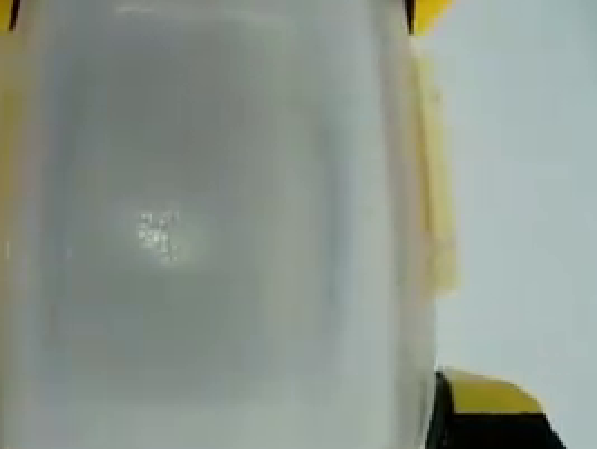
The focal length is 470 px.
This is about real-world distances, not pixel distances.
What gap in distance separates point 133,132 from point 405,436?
10.4cm

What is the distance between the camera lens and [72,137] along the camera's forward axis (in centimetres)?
10.3

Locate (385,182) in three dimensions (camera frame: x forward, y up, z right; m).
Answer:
(0.123, 0.011, 0.023)

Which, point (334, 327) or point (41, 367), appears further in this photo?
point (334, 327)

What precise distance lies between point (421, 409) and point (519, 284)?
0.125 m

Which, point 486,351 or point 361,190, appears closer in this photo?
point 361,190

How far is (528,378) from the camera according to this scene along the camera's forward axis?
209 mm

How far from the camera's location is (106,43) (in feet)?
0.358

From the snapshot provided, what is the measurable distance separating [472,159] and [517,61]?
0.246ft

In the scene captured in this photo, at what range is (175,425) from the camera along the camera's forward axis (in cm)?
9.9

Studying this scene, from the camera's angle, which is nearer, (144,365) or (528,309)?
(144,365)

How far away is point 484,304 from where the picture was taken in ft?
0.673

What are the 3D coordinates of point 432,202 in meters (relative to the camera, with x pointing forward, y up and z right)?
(0.123, 0.005, 0.036)

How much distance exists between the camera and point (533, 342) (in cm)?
21.2

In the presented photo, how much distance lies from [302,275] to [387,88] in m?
0.057

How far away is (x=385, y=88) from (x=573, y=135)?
0.180 meters

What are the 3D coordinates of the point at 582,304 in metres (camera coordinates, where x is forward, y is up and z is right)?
(0.226, -0.048, 0.159)

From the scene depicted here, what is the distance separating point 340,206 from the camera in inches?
4.69

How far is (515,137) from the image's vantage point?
225 millimetres

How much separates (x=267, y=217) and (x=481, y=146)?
5.72 inches

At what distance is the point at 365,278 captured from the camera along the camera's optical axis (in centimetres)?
11.7

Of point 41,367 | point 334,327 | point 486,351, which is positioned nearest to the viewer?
point 41,367

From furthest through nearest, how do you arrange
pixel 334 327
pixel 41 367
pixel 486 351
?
pixel 486 351 > pixel 334 327 > pixel 41 367
